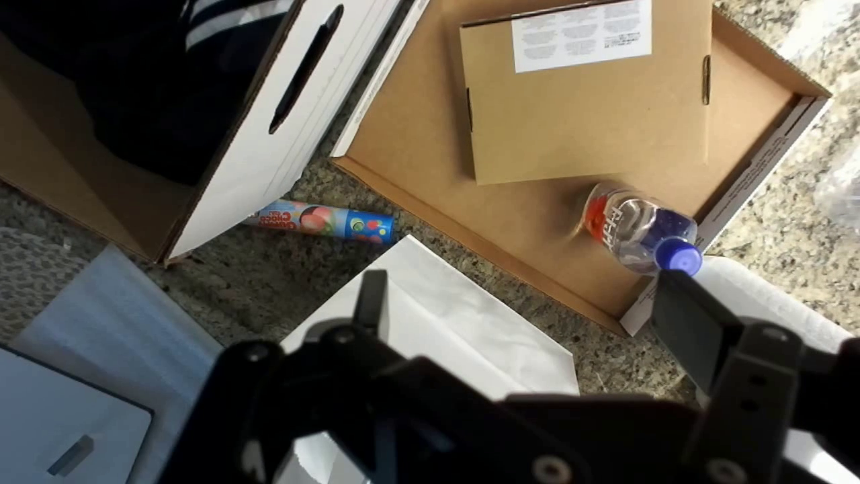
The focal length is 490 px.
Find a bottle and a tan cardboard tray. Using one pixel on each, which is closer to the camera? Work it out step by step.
Bottle: pixel (638, 232), depth: about 43.9 cm
Tan cardboard tray: pixel (416, 134), depth: about 54.7 cm
Depths: 43.9 < 54.7
Closer to the camera: bottle
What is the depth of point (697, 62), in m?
0.46
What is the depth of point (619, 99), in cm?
48.3
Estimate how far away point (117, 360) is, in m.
0.50
